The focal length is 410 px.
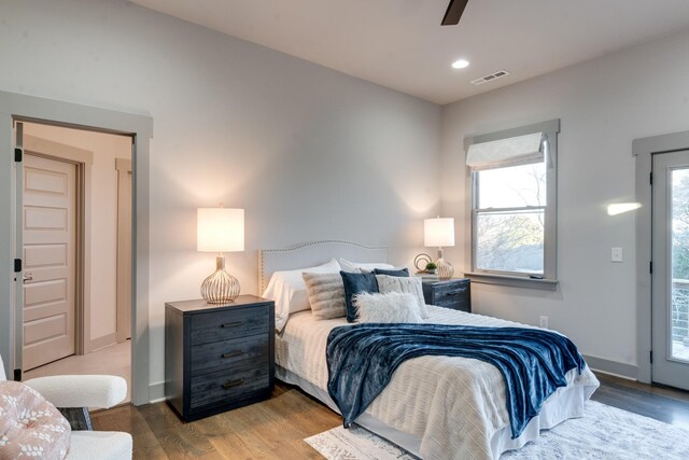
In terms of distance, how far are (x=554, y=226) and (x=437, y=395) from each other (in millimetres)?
2803

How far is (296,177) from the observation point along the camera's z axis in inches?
154

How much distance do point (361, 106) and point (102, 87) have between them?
2.46 m

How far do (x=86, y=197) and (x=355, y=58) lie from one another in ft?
10.3

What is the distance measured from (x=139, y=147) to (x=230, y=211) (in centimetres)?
81

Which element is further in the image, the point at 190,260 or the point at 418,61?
the point at 418,61

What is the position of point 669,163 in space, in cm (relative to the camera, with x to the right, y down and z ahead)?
(271, -56, 343)

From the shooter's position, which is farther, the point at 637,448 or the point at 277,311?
the point at 277,311

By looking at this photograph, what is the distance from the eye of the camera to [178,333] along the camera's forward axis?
2.88 m

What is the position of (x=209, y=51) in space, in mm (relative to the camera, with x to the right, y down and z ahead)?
(-1116, -1476, 3387)

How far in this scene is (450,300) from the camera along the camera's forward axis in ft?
14.4

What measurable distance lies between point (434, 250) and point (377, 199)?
44.0 inches

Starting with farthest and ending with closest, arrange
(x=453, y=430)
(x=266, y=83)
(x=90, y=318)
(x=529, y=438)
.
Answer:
(x=90, y=318) > (x=266, y=83) > (x=529, y=438) > (x=453, y=430)

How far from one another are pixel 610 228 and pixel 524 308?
46.3 inches

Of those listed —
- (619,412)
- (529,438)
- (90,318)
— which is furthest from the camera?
(90,318)

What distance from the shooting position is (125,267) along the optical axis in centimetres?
486

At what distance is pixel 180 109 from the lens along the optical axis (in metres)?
3.23

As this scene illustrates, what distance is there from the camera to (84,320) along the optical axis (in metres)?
4.31

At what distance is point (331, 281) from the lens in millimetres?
3346

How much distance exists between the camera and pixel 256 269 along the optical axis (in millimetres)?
3645

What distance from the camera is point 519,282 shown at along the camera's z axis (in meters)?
4.42

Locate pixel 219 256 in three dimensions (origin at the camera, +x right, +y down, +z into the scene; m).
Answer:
(-1.00, 0.21, 3.27)
